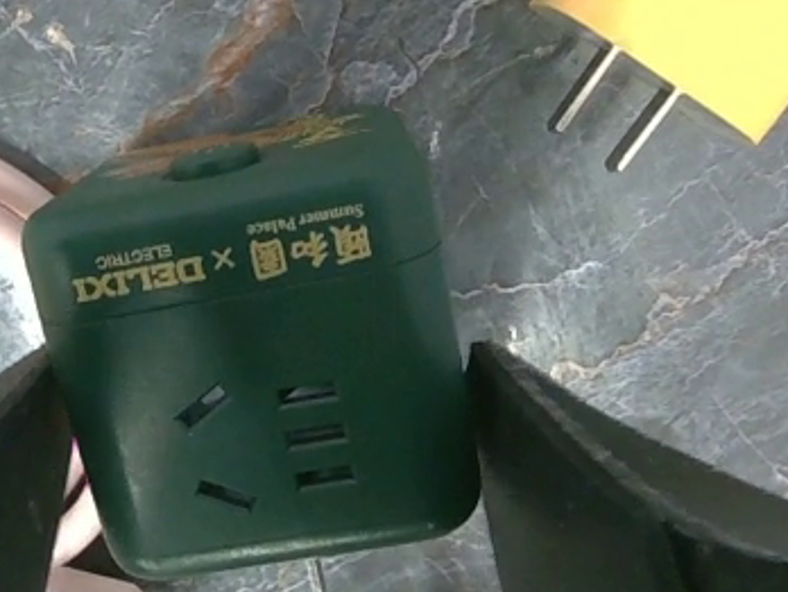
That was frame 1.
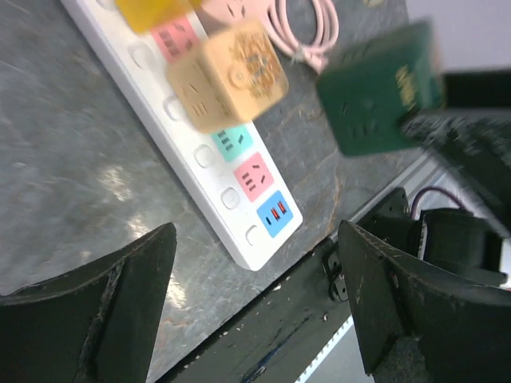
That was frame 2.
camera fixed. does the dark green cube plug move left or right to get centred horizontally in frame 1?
right
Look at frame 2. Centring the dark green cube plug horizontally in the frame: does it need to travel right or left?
left
